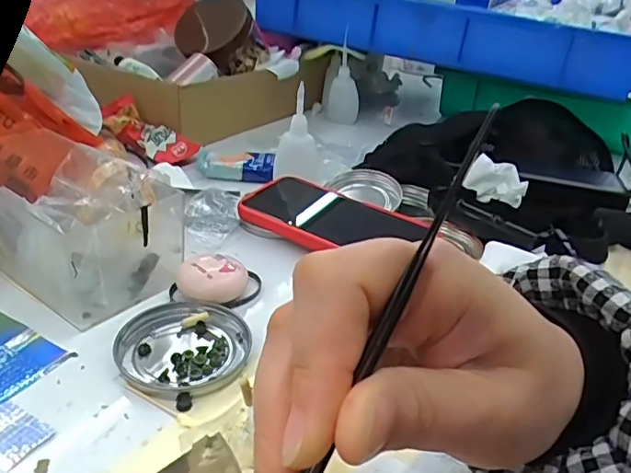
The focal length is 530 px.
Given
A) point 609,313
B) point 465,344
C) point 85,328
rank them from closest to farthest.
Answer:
point 465,344 < point 609,313 < point 85,328

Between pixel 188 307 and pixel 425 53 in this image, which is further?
pixel 425 53

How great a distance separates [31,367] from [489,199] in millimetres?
407

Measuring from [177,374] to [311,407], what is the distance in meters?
0.211

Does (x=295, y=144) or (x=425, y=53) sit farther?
(x=425, y=53)

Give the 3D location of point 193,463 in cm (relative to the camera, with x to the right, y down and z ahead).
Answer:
(-4.1, 7.7, 17.8)

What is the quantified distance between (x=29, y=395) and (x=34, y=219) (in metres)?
0.101

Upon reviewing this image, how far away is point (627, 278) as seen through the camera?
1.486ft

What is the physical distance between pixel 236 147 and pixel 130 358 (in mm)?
379

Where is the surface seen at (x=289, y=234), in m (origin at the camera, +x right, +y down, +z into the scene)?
(-0.022, -0.002, 0.436)

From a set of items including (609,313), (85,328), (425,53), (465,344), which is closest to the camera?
(465,344)

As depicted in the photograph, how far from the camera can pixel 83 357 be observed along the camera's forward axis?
0.312 metres

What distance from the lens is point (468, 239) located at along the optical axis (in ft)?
1.558

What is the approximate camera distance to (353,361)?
0.119 m

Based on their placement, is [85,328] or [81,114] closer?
[85,328]

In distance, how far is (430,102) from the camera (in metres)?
0.900

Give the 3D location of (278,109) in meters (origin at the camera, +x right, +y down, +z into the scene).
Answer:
(-0.049, -0.168, 0.699)

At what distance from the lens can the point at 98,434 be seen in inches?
10.61

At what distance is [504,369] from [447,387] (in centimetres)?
2.3

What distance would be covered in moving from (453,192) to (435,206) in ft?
0.071

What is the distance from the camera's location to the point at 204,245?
43.4cm

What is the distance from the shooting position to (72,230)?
349mm

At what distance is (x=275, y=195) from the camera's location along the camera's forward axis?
21.16 inches
